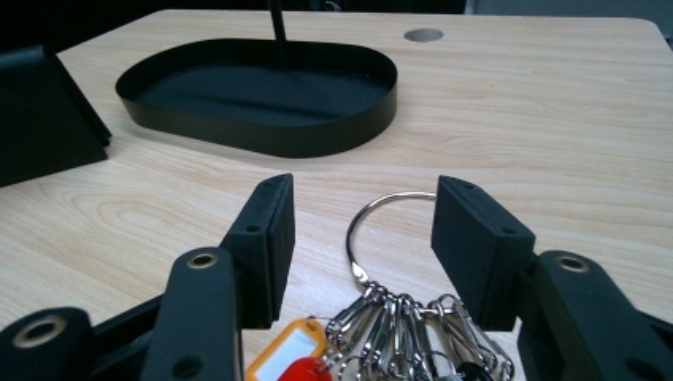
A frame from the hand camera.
| distance camera to the point at 302,126 | 9.8 inches |
| sensor-to-point at 84,138 distance | 11.2 inches |
| Distance (the point at 191,175, the point at 84,138) | 4.0 inches |
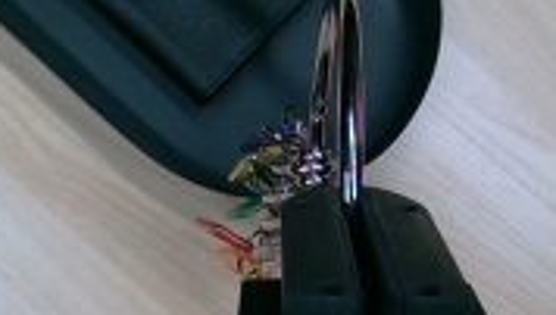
| distance camera to the point at 26,191 | 11.8 inches |
| sensor-to-point at 76,32 distance | 12.0 inches |
| Distance (the point at 451,157, the point at 76,32) | 7.1 inches |
